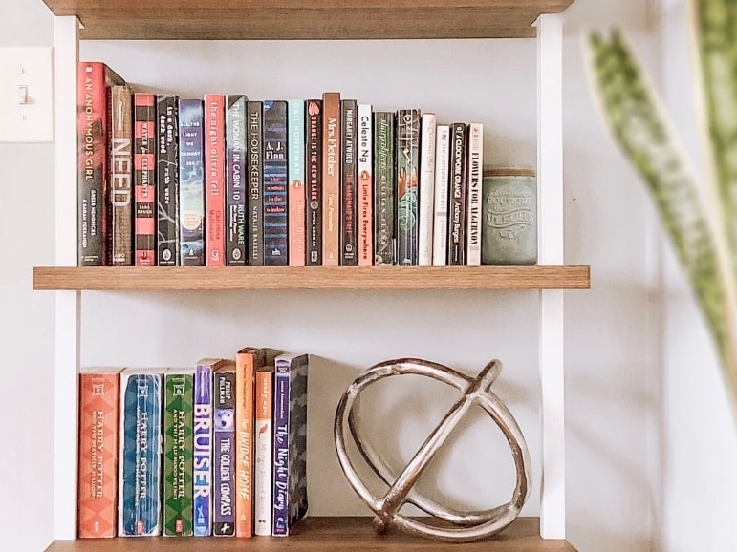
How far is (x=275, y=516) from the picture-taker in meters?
1.05

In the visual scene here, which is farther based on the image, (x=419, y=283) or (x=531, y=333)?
(x=531, y=333)

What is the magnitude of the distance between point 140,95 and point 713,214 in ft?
2.46

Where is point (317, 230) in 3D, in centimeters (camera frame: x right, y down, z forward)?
(-6, -5, 104)

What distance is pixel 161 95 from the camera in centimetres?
110

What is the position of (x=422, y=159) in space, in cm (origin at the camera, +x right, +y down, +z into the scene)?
(6, -13, 105)

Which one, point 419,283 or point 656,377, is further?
point 656,377

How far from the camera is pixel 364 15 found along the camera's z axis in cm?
107

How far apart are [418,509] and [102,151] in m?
0.59

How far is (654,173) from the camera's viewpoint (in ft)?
1.43

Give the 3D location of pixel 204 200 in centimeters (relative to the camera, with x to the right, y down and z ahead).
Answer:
(-19, -9, 103)

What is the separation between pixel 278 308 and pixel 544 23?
0.48m

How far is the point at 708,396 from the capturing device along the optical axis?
103 cm

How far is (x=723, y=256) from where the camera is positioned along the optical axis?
43 cm

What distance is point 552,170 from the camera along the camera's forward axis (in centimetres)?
104

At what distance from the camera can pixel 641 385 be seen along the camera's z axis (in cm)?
121

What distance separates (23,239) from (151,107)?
30 centimetres

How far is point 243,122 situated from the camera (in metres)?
1.03

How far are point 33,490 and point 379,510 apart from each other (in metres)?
0.47

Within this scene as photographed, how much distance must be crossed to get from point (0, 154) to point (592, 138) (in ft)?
2.55
